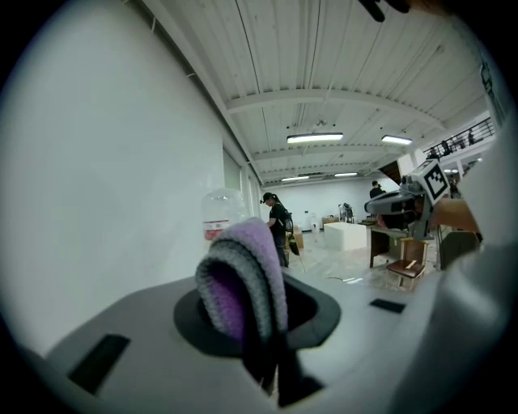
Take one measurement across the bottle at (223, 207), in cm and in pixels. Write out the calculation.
Real size ≈ 25.2 cm
Edges: (202, 221), (241, 196)
Size in pixels = √((241 − 202)² + (221 − 196)²) = 46 px
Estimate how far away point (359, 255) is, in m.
2.123
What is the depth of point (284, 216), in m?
2.062
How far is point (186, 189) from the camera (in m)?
0.906
